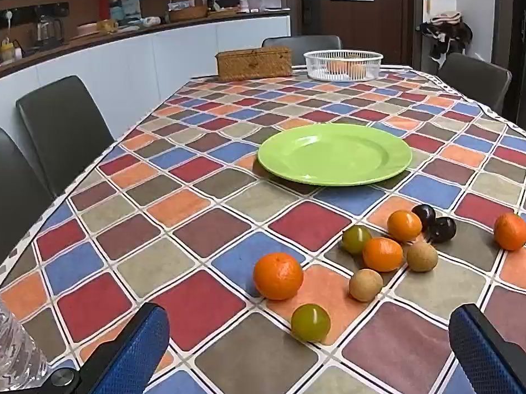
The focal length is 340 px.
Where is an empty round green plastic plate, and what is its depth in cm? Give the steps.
Position in the image: (334, 154)
Edge pixels: (257, 150), (411, 159)
Apparent span = sqrt((411 - 257)^2 + (159 - 150)^2) = 154 px
Actual span: about 22.0 cm
Distance = focal length * actual span / apparent span = 340 * 22.0 / 154 = 48.6 cm
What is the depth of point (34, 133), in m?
0.776
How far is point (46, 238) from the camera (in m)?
0.350
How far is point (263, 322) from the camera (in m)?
0.253
